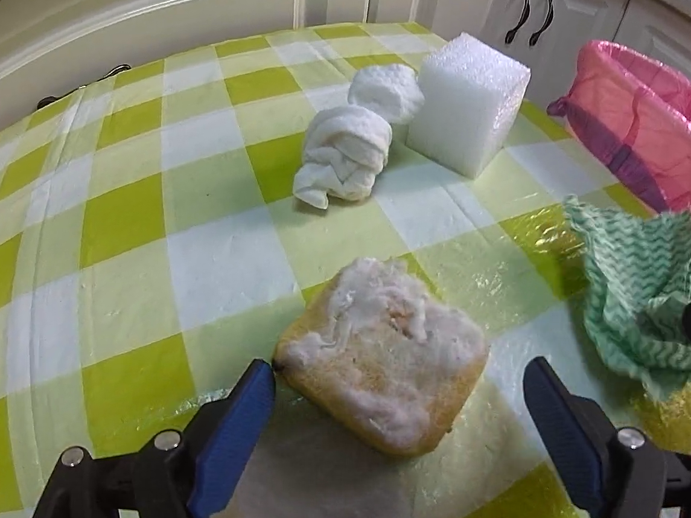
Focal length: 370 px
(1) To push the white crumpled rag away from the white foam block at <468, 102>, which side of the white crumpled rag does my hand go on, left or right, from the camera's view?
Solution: right
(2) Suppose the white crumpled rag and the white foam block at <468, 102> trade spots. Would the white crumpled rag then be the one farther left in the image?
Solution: no
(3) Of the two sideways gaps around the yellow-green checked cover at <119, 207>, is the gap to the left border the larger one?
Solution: no
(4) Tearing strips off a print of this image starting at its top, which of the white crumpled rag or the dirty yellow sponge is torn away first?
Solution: the white crumpled rag
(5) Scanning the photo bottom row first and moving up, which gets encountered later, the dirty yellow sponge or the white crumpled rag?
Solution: the white crumpled rag
